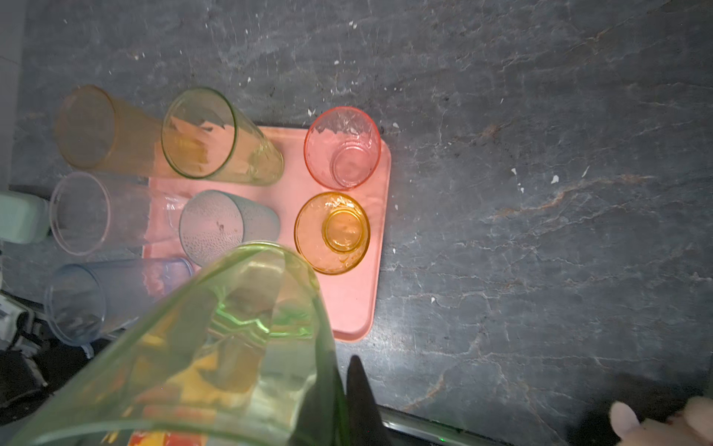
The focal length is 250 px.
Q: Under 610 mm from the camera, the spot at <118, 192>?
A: Yes.
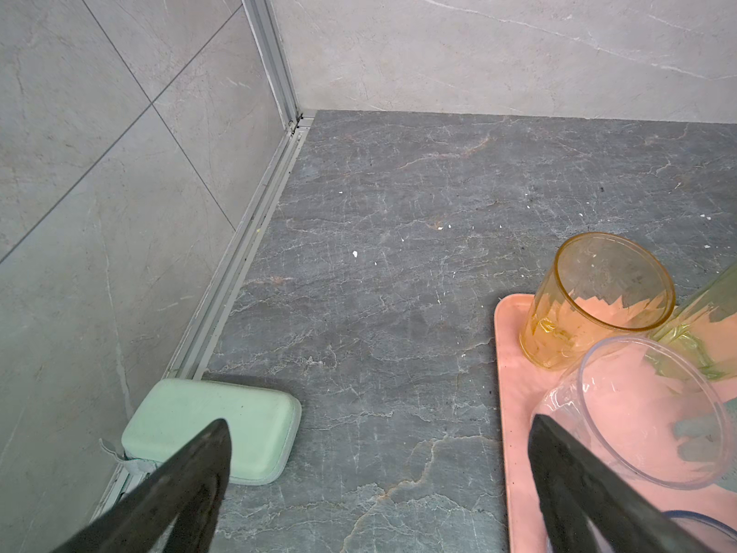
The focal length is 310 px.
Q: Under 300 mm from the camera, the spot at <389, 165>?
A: No.
